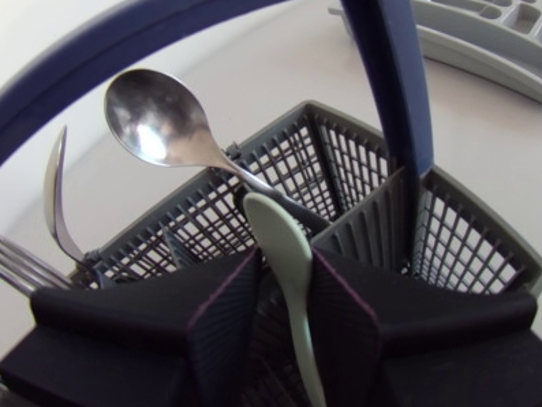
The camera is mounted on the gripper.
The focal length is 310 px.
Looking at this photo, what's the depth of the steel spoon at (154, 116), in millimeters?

130

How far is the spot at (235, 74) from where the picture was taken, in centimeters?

47

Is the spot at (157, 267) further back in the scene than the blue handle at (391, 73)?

yes

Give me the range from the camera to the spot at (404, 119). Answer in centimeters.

9

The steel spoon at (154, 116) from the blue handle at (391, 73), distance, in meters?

0.10

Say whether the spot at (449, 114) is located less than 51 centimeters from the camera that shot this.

yes

